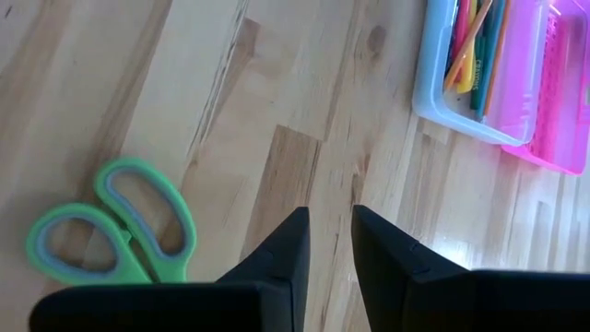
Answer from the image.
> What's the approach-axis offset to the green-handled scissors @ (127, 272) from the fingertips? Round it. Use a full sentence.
Along the tool axis, the green-handled scissors sit beyond the tool tip by 4 centimeters.
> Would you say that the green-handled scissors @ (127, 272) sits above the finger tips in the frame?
No.
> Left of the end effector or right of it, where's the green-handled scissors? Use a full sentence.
With respect to the fingers, the green-handled scissors are located on the left.
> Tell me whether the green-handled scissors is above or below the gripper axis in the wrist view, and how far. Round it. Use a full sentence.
Relative to where the jaws point in the wrist view, the green-handled scissors are 6 centimeters down.
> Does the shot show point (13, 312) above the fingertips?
No.
